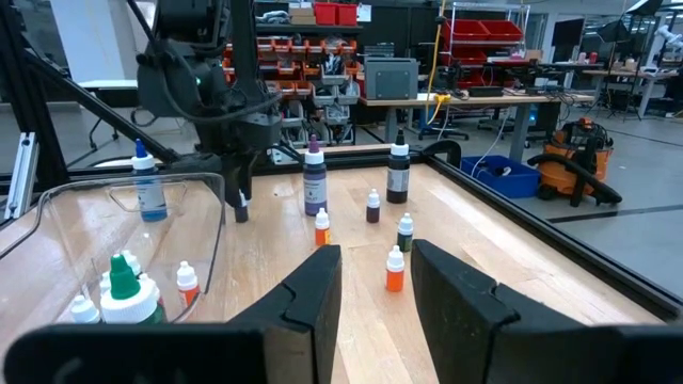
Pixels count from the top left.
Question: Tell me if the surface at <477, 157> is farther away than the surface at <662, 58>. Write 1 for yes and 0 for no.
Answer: 0

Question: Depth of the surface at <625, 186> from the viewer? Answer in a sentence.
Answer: The surface at <625, 186> lies at roughly 258 cm from the camera.

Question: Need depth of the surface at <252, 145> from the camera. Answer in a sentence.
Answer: The camera sees the surface at <252, 145> at a depth of 45 cm.

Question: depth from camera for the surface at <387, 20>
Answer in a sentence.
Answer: Relative to the camera, the surface at <387, 20> sits at a depth of 340 cm.

